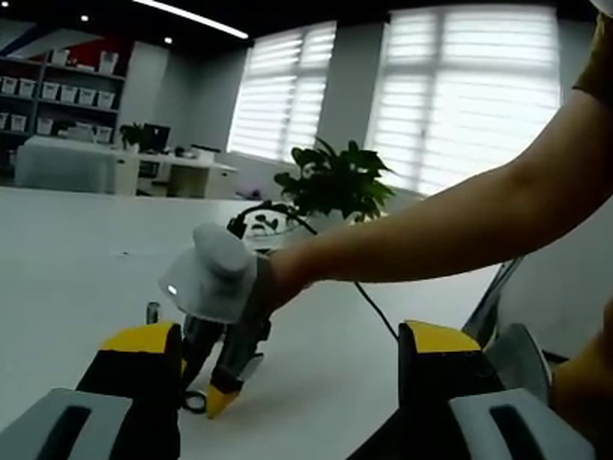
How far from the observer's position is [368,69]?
2.816m

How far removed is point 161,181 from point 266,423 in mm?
3374

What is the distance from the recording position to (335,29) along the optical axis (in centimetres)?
304.7

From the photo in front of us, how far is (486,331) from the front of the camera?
1150 millimetres

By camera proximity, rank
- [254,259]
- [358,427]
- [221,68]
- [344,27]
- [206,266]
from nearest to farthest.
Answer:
[206,266] → [254,259] → [358,427] → [344,27] → [221,68]

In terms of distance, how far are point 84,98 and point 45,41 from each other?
1.120 metres

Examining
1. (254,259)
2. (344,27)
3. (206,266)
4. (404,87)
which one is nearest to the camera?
(206,266)

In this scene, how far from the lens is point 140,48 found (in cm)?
388.5

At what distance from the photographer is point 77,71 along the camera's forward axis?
3.150m

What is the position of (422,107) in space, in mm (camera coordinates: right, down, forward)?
(1038, -1033, 2506)

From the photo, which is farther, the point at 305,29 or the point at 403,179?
the point at 305,29

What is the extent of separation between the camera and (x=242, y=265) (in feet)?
0.766

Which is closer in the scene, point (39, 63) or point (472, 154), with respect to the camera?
point (472, 154)

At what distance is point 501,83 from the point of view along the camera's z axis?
2.008 meters

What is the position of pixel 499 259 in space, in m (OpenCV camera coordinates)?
(0.174, 0.031, 0.250)

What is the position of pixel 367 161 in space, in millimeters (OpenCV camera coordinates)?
(222, -242, 1118)

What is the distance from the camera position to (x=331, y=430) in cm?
30.8

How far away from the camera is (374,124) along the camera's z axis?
9.290 feet

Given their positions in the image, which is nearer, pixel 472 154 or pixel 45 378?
pixel 45 378

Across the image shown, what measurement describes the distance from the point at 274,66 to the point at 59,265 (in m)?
4.019

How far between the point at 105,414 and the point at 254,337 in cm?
22.8

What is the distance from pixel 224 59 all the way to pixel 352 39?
2498 mm

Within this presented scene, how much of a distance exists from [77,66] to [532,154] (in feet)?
16.180
